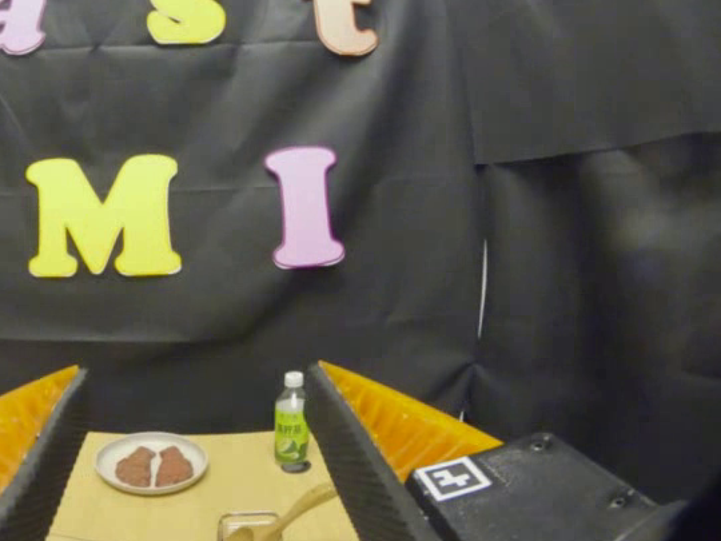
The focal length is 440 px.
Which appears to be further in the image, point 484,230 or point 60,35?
point 484,230

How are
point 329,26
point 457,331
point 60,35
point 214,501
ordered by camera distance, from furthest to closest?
1. point 457,331
2. point 329,26
3. point 60,35
4. point 214,501

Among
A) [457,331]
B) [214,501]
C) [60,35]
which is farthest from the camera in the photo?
[457,331]

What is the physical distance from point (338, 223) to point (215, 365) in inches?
18.14

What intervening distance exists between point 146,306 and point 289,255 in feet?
1.12

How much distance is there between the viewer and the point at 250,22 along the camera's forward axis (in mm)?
850

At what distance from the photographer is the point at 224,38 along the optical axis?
2.724 feet

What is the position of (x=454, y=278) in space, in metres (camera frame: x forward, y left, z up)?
(1.093, -0.248, -0.029)

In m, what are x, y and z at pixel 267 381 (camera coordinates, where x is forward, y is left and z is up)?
(0.968, 0.200, -0.300)

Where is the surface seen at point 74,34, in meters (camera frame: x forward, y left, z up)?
(0.664, 0.611, 0.618)

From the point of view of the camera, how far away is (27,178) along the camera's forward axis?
27.16 inches

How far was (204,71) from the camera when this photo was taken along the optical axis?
0.82 m

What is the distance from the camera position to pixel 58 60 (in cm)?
66.1

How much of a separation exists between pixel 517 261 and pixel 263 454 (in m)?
0.73

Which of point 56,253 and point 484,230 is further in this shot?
point 484,230

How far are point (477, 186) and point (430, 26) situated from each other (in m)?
0.52

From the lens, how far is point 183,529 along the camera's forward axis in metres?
0.49

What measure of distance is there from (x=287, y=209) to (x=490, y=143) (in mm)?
557

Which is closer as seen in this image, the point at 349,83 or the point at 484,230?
the point at 349,83

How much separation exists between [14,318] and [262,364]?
587 millimetres

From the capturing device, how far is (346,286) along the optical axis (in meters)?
1.00

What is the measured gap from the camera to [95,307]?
79.2 cm

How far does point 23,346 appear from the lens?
0.72 metres
